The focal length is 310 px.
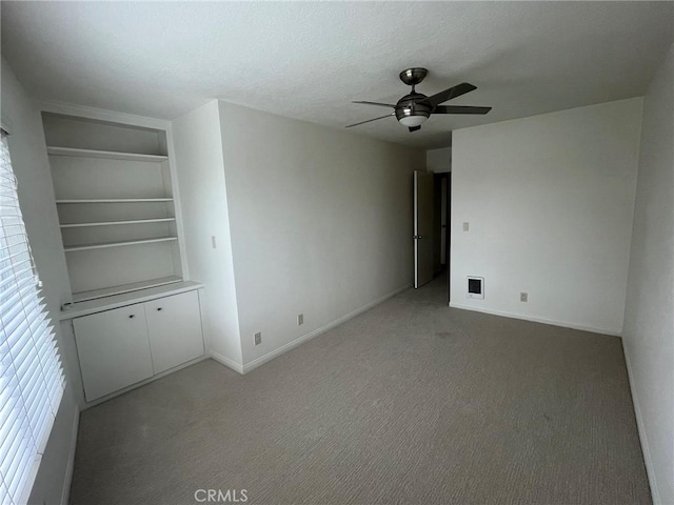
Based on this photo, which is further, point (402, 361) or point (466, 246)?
point (466, 246)

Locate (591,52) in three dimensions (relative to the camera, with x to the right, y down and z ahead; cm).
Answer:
(157, -124, 194)

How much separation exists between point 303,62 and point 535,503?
275 cm

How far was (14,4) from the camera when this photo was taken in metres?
1.29

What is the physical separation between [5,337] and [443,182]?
671 centimetres

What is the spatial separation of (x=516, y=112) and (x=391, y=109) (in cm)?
140

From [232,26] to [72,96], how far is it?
5.41 ft

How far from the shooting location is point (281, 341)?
3.25 m

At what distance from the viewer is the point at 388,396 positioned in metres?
2.47

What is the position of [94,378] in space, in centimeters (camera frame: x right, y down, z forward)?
(-194, 101, 251)

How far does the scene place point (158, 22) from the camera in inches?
58.1

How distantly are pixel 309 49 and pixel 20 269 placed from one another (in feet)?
6.21

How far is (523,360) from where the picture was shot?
2908 mm

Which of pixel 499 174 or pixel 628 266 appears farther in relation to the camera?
pixel 499 174

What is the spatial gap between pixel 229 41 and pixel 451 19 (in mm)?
1147

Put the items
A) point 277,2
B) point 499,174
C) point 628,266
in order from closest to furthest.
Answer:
point 277,2
point 628,266
point 499,174

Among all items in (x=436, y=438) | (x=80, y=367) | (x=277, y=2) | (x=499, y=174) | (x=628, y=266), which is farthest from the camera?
(x=499, y=174)

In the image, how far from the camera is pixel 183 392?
2.64 meters

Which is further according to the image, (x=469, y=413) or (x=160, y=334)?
(x=160, y=334)

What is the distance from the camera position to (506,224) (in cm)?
387

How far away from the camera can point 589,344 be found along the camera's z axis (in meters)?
3.16

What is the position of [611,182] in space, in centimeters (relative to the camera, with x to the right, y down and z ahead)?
(281, -72, 321)

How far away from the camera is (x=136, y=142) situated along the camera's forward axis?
123 inches
